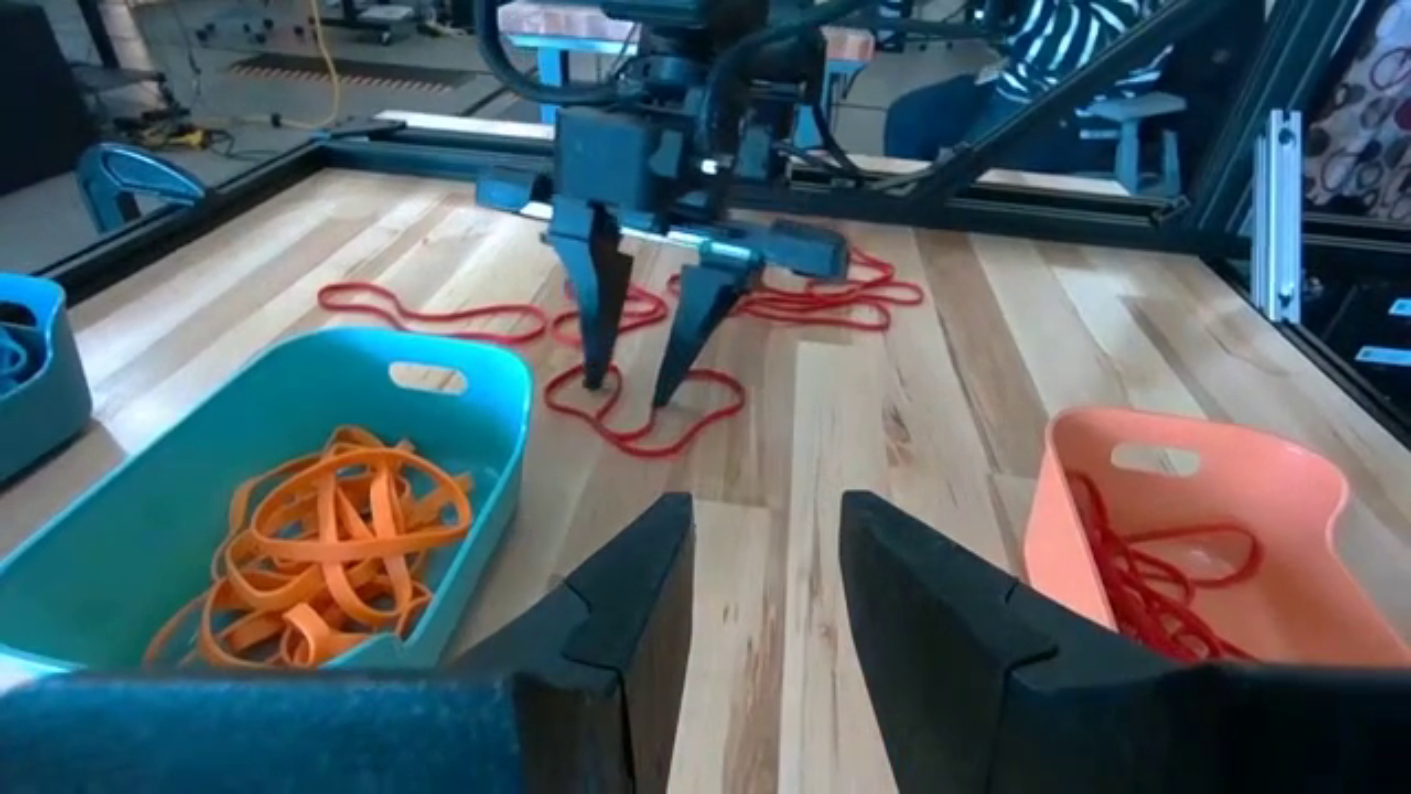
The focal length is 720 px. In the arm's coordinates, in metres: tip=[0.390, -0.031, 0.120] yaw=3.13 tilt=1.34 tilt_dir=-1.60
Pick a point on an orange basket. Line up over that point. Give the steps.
Orange basket: at (1301, 616)
Going straight down, the gripper lands: below the picture
Gap right in the picture ≈ 0.203 m
Gap up in the picture ≈ 0.085 m
Picture right, in the arm's axes = (cos(yaw), sin(yaw)) = (cos(3.13), sin(3.13)) = (-1.000, 0.012)
Picture up, in the arm's axes = (-sin(yaw), cos(yaw)) = (-0.012, -1.000)
Move = gap right * picture right + gap up * picture up = 0.203 * (-1.000, 0.012) + 0.085 * (-0.012, -1.000) = (-0.204, -0.083) m
New position = tip + move = (0.390, -0.031) + (-0.204, -0.083) = (0.186, -0.114) m
Length of the move = sqrt((-0.204)^2 + (-0.083)^2) = 0.220 m
Already lined up (within 0.02 m)? 0.220 >= 0.02, so no
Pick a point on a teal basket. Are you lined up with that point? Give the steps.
Teal basket: at (47, 406)
Going straight down, the gripper lands: below the picture
Gap right in the picture ≈ -0.275 m
Gap up in the picture ≈ 0.157 m
Picture right, in the arm's axes = (cos(yaw), sin(yaw)) = (cos(3.13), sin(3.13)) = (-1.000, 0.012)
Picture up, in the arm's axes = (-sin(yaw), cos(yaw)) = (-0.012, -1.000)
Move = gap right * picture right + gap up * picture up = -0.275 * (-1.000, 0.012) + 0.157 * (-0.012, -1.000) = (0.273, -0.160) m
New position = tip + move = (0.390, -0.031) + (0.273, -0.160) = (0.663, -0.191) m
Length of the move = sqrt(0.273^2 + (-0.160)^2) = 0.316 m
Lined up (within 0.02 m)? 0.316 >= 0.02, so no
